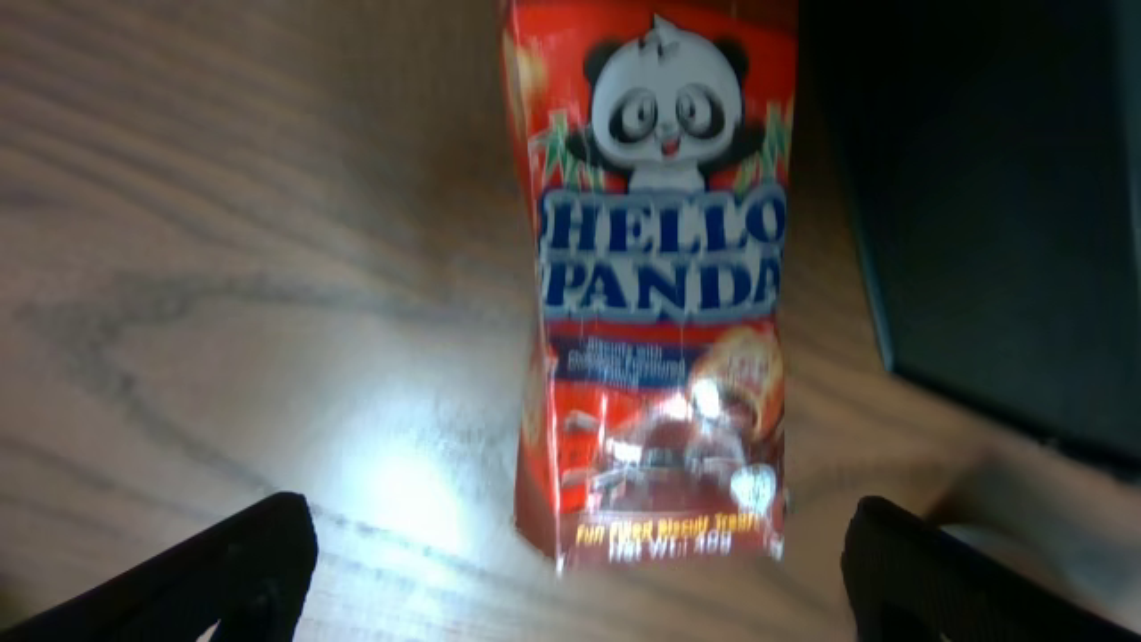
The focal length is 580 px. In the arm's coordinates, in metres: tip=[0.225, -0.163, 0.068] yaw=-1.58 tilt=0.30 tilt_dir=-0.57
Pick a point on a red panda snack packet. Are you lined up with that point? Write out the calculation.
Red panda snack packet: pixel (651, 82)
Where the gripper would land: (549, 454)
Error right in the image ≈ 0.019 m
Error up in the image ≈ 0.074 m
Image right, in the arm's axes = (cos(yaw), sin(yaw)) = (cos(-1.58), sin(-1.58)) = (-0.009, -1.000)
Image up, in the arm's axes = (-sin(yaw), cos(yaw)) = (1.000, -0.009)
Move = error right × image right + error up × image up = 0.019 × (-0.009, -1.000) + 0.074 × (1.000, -0.009) = (0.074, -0.020) m
Target = tip + move = (0.225, -0.163) + (0.074, -0.020) = (0.299, -0.183) m
Distance to move = √(0.074² + (-0.020)²) = 0.077 m
Lined up (within 0.02 m)? 0.077 ≥ 0.02, so no
